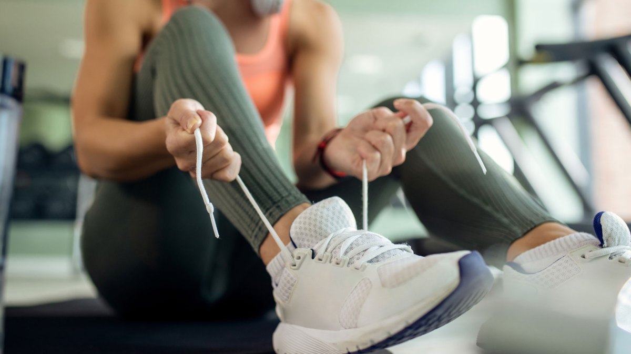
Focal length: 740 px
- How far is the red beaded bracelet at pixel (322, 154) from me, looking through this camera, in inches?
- 37.0 in
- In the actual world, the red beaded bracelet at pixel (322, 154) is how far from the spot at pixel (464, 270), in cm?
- 36.2 cm
